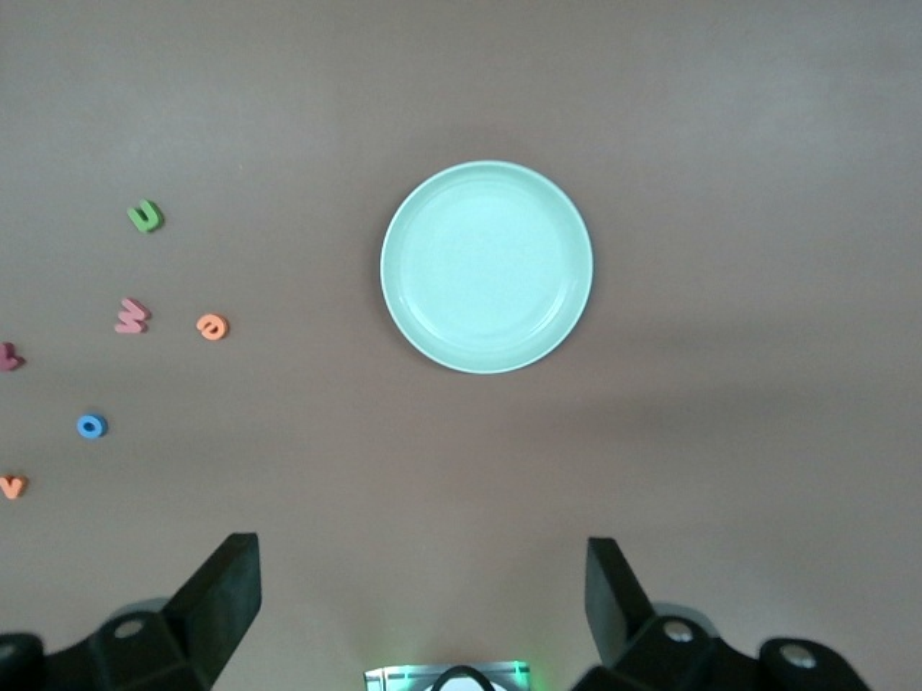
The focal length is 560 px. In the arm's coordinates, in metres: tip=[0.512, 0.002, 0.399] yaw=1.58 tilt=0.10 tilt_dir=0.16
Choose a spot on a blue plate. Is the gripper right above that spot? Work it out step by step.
Blue plate: pixel (487, 251)
Where the gripper would land: (442, 321)
Offset right in the image ≈ 0.044 m
Offset up in the image ≈ 0.068 m
Image right, in the arm's axes = (cos(yaw), sin(yaw)) = (cos(1.58), sin(1.58)) = (-0.009, 1.000)
Image up, in the arm's axes = (-sin(yaw), cos(yaw)) = (-1.000, -0.009)
Move = offset right × image right + offset up × image up = 0.044 × (-0.009, 1.000) + 0.068 × (-1.000, -0.009) = (-0.068, 0.043) m
Target = tip + move = (0.512, 0.002) + (-0.068, 0.043) = (0.444, 0.045) m
Distance to move = √((-0.068)² + 0.043²) = 0.080 m
Lined up (within 0.02 m)? 0.080 ≥ 0.02, so no
